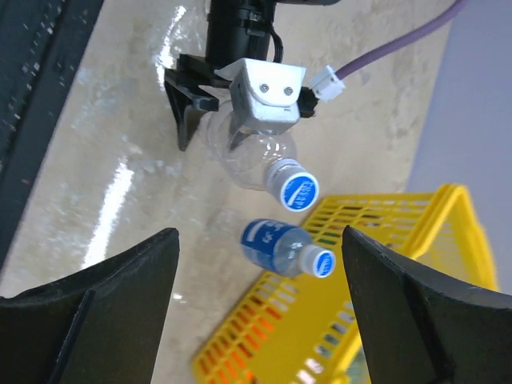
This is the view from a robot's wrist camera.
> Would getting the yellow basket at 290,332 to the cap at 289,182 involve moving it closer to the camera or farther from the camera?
closer
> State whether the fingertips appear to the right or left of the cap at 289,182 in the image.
left
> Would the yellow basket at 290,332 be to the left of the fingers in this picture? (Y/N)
N
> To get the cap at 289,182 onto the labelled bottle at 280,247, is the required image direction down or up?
down
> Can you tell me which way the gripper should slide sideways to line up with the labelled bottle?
right
